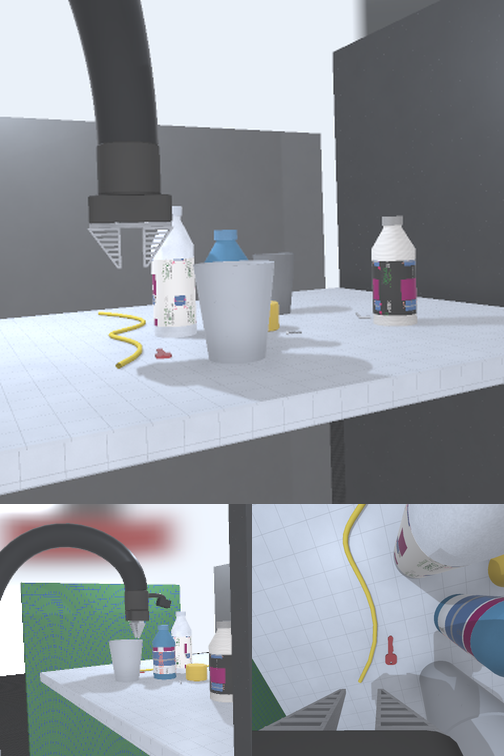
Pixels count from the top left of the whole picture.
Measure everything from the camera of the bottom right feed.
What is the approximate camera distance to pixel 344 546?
167 millimetres

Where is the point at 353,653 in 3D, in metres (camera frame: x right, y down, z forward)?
(-0.039, 0.036, 0.216)

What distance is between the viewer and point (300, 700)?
0.247m

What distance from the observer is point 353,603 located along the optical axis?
0.193 m

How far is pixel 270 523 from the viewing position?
169mm

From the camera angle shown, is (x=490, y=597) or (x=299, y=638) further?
(x=299, y=638)

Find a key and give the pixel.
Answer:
(390, 654)

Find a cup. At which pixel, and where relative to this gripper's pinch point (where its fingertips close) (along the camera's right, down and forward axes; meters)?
(468, 702), offset (0.096, 0.017, 0.013)

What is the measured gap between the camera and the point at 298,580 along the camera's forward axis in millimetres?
187

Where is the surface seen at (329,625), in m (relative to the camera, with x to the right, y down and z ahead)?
(-0.073, -0.006, 0.204)

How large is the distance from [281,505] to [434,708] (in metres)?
0.290

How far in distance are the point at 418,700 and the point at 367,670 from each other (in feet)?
0.352

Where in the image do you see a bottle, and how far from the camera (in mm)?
(499, 633), 90 mm

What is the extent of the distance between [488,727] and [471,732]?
0.073ft

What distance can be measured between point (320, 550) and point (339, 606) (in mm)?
73

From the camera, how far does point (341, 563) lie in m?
0.179

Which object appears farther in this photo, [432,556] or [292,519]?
[292,519]

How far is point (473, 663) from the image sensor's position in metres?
0.214

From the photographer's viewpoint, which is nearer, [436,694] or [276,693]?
[436,694]

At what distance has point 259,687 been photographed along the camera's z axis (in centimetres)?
40.7
